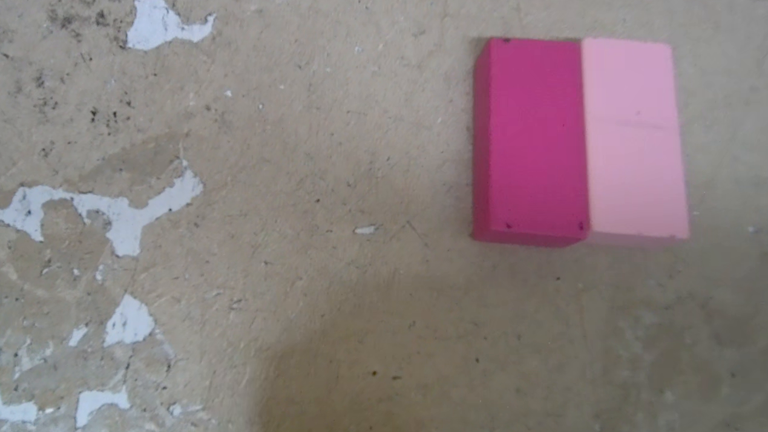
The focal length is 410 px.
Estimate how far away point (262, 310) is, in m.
0.126
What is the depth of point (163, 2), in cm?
14.7
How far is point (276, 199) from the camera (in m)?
0.133
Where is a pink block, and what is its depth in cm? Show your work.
Pixel: (638, 206)
Endpoints: (631, 41), (639, 245)
Apparent size = sqrt((639 - 631)**2 + (245 - 41)**2) = 204 px
Real size ~ 6.0 cm
Distance = focal length * real size / apparent size = 410 * 6.0 / 204 = 12.1 cm
